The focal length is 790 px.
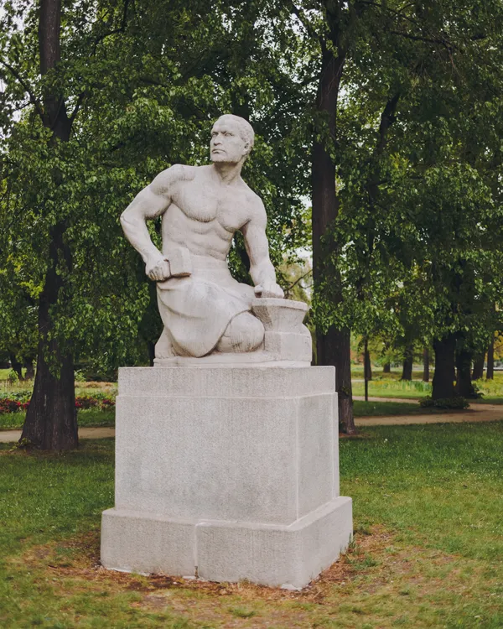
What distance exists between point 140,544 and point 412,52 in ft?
39.4

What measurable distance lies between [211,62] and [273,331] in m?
9.66

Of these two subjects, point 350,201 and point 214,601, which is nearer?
point 214,601

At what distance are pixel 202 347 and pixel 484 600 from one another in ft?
8.95

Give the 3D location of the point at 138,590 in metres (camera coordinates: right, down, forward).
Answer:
(-0.81, 1.98, 5.66)

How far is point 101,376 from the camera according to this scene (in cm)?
3400

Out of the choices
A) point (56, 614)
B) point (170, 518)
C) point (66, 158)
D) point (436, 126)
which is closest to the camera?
point (56, 614)

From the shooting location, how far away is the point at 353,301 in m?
13.8

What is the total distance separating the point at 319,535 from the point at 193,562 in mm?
999

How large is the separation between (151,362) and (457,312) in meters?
7.11

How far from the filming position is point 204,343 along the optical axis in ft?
20.2

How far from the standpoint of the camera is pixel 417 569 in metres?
6.24

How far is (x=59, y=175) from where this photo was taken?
39.7ft

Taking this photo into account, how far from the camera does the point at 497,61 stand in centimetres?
1497

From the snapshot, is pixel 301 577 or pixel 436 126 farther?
pixel 436 126

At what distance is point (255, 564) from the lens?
5719 millimetres

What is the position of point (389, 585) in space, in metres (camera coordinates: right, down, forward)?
(1.02, 2.01, 5.84)

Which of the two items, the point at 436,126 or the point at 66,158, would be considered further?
the point at 436,126

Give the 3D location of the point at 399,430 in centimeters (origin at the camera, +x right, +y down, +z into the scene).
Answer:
(320, 251, 1705)

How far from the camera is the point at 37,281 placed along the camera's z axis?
13.1m

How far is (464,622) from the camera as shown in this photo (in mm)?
5000

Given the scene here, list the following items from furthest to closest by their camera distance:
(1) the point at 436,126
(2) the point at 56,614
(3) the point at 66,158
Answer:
(1) the point at 436,126 > (3) the point at 66,158 > (2) the point at 56,614

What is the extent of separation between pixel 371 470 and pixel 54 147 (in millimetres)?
6992
